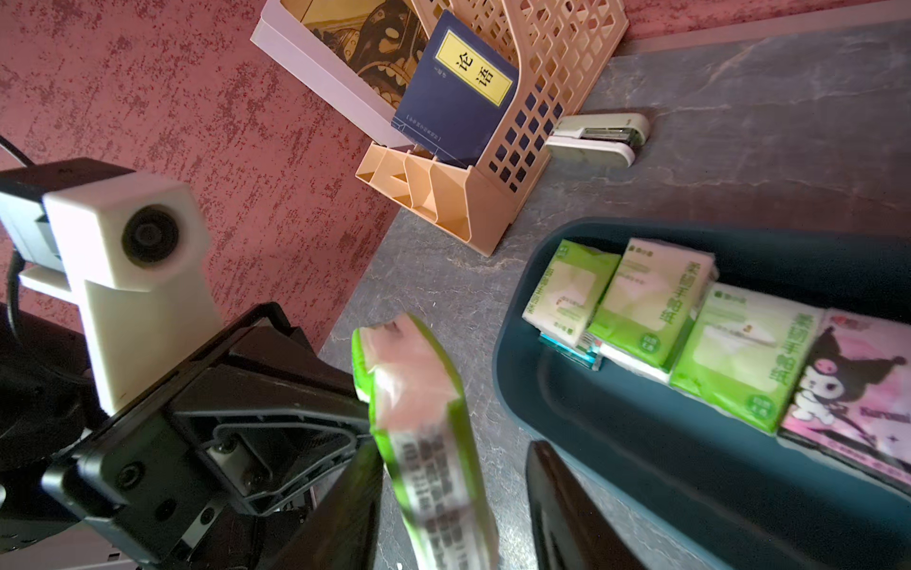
In which direction and by how much should the end effector translate sideways to align with the blue book? Answer in a sentence.

To line the gripper up with the blue book, it needs to move 0.7 centimetres to the right.

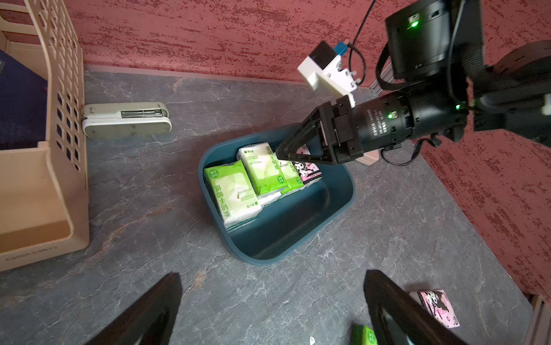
In which direction and by how much should the end effector translate sideways to align with the stapler? Answer in a sentence.

To line the gripper up with the stapler, it needs to move 20.7 centimetres to the left.

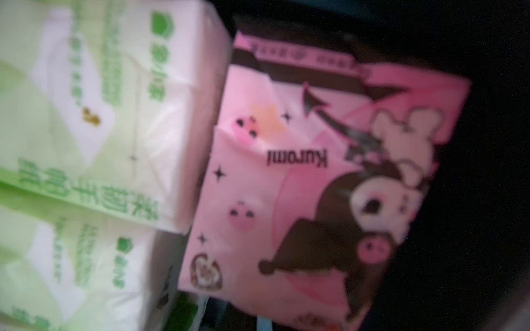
In which direction and by how much should the end effector translate sideways to align with the pink packet @ (315, 186)? Answer in a sentence.

To line the gripper up with the pink packet @ (315, 186), it needs to move 1.3 centimetres to the right.

